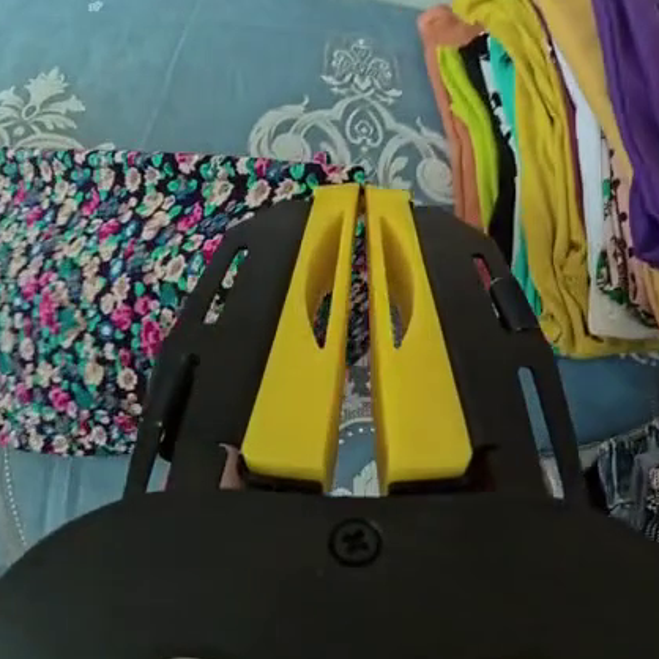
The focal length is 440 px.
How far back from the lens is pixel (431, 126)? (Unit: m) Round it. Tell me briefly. The range from the camera to pixel (431, 126) is 0.48 m.
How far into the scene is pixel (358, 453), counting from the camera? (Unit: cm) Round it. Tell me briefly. Seen from the camera, pixel (358, 453) lies at a depth of 36 cm.
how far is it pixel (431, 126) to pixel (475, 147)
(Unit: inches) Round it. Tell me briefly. The 3D distance between pixel (431, 126) and pixel (475, 147) comes to 4 in.
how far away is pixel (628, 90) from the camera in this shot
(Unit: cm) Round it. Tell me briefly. The camera is separated from pixel (628, 90) by 21 cm.
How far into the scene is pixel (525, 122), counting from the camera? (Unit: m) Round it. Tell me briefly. Seen from the camera, pixel (525, 122) lies at a depth of 0.30 m.
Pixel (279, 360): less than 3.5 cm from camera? No
